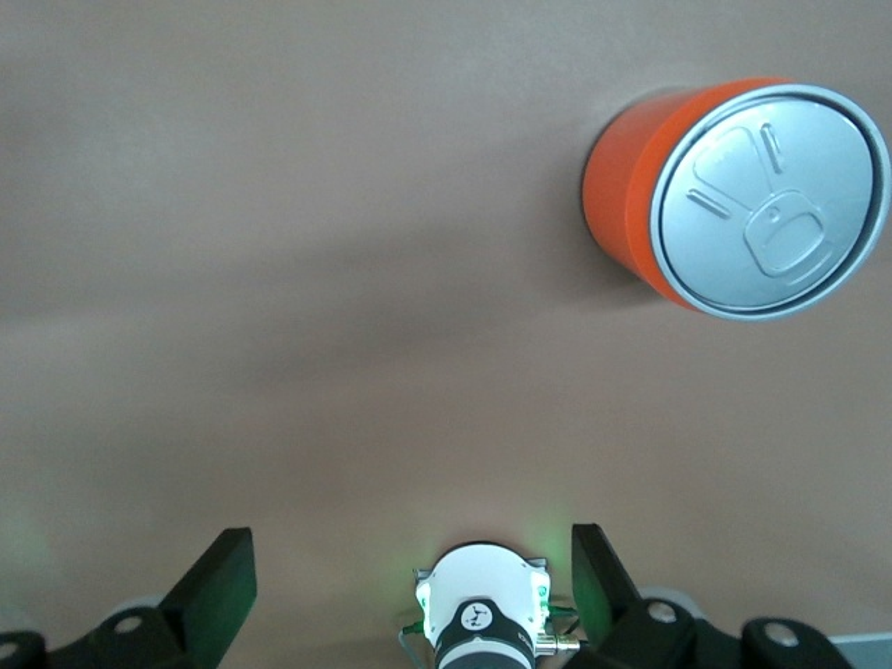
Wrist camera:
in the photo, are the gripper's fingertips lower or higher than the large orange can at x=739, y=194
lower
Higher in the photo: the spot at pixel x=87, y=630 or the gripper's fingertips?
the gripper's fingertips
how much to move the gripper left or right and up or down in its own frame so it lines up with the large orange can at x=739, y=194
21.7 centimetres right, 13.4 centimetres up
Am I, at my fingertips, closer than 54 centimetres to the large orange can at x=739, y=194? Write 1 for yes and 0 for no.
1
